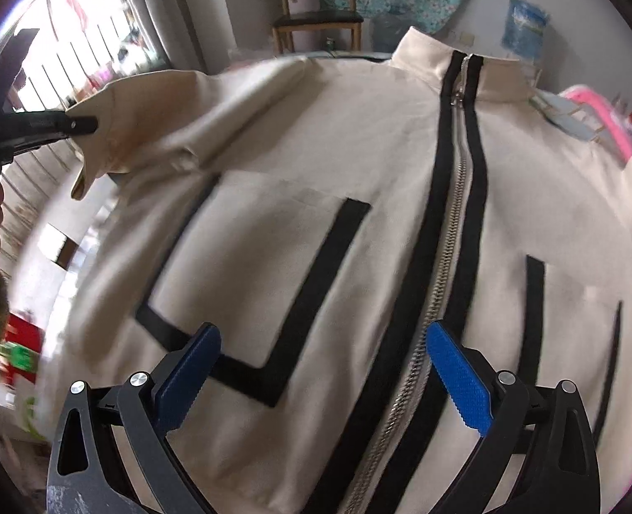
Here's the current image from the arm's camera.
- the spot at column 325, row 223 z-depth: 14.5 centimeters
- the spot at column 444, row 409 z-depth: 9.0 centimeters
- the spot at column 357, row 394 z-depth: 9.8 centimeters
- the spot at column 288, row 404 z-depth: 10.0 centimeters
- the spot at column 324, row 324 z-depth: 11.5 centimeters
